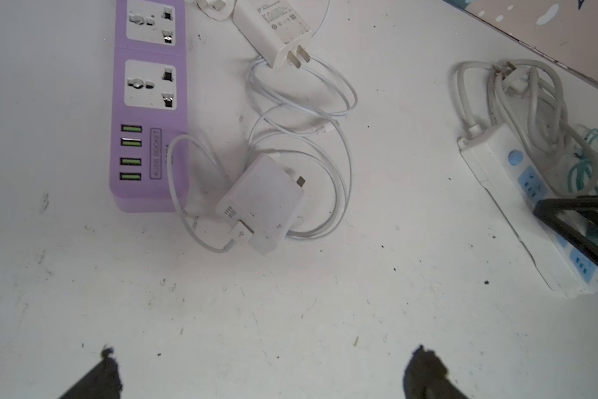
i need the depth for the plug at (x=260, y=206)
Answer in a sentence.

It's roughly 19.9 cm from the lens.

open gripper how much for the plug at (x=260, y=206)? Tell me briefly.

About 4.9 cm, judging by the image.

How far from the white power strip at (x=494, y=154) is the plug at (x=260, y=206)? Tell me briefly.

~27.3 cm

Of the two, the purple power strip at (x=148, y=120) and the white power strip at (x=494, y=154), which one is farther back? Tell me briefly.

Probably the white power strip.

